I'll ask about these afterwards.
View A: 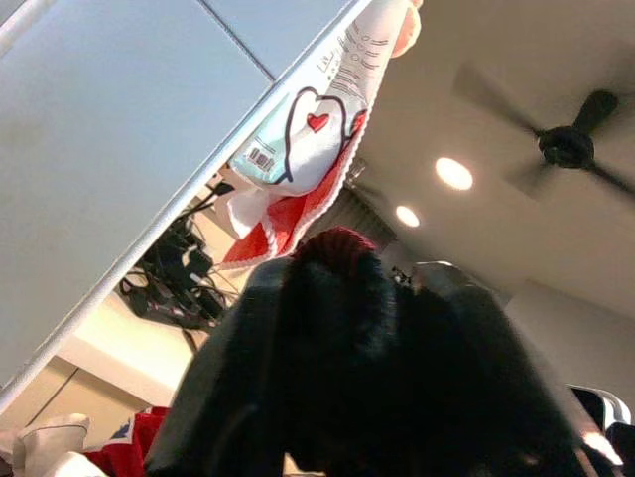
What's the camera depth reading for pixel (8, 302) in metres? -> 0.261 m.
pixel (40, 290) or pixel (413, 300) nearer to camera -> Pixel (413, 300).
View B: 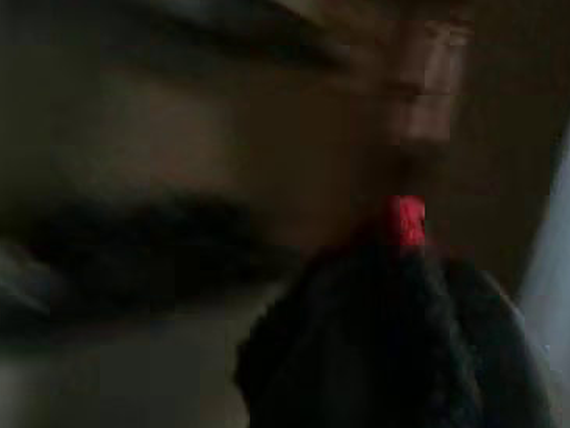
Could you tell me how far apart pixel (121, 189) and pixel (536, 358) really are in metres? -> 0.840 m.
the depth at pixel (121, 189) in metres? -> 0.870 m.
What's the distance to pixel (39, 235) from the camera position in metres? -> 0.839 m.
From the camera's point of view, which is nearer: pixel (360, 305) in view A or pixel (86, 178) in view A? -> Pixel (360, 305) in view A.
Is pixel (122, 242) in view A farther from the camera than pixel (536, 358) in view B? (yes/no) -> Yes.
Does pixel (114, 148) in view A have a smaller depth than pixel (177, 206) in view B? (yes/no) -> Yes.
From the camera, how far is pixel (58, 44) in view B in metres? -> 0.847 m.
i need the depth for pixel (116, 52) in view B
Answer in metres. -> 0.852 m.
